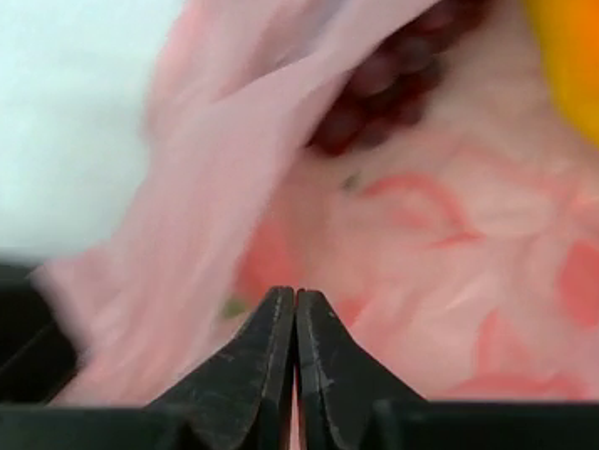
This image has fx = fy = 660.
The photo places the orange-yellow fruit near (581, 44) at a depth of 30.9 centimetres.
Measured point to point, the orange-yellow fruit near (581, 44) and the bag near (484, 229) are 9.9 centimetres apart.
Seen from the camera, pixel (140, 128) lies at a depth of 37.2 centimetres.
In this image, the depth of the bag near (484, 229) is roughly 30.9 centimetres.
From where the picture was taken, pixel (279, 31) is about 35.1 centimetres away.
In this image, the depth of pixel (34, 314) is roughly 24.8 centimetres.
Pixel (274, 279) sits 33.0 centimetres from the camera.
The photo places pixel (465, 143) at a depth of 32.2 centimetres.
